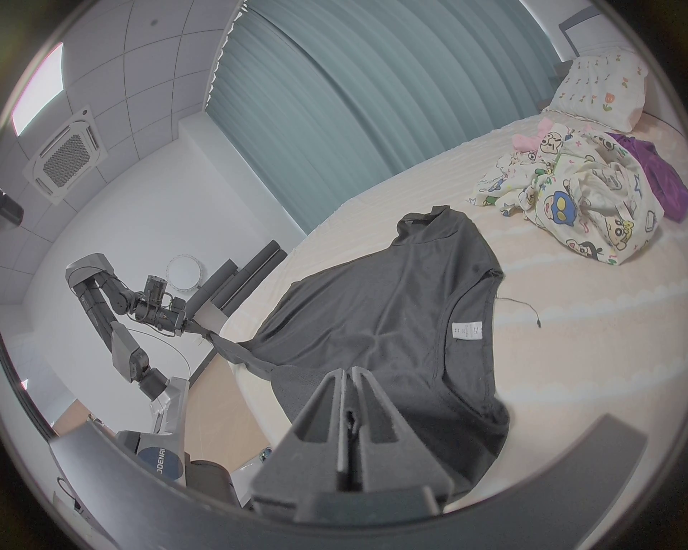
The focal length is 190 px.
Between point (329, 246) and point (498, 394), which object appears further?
point (329, 246)

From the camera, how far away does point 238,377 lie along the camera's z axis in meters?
0.397

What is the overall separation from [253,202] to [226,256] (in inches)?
32.76

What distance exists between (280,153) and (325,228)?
4.964 ft

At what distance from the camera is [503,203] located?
9.24 inches

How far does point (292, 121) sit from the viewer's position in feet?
5.045

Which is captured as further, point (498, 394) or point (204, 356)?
point (204, 356)

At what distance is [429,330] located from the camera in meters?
0.204

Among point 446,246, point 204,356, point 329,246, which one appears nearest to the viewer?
point 446,246

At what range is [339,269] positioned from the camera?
1.622 ft

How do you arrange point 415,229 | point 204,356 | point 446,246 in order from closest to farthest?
point 446,246
point 415,229
point 204,356

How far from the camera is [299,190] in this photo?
2.239 metres

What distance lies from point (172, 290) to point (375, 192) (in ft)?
8.576

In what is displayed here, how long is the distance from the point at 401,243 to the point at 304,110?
6.202ft

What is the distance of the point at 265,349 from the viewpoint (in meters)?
0.409

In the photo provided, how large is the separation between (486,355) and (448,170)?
72.3 cm

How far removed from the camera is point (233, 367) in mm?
453

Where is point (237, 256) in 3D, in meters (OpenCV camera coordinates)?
(-1.436, -0.249, 2.299)

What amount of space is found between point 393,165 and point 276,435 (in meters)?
1.830

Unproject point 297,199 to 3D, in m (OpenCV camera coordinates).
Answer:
(-0.621, -1.023, 2.383)

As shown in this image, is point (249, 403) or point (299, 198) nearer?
point (249, 403)

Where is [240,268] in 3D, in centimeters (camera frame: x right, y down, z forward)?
(-140.1, -8.5, 232.1)

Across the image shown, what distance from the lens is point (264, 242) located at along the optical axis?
2.477 meters
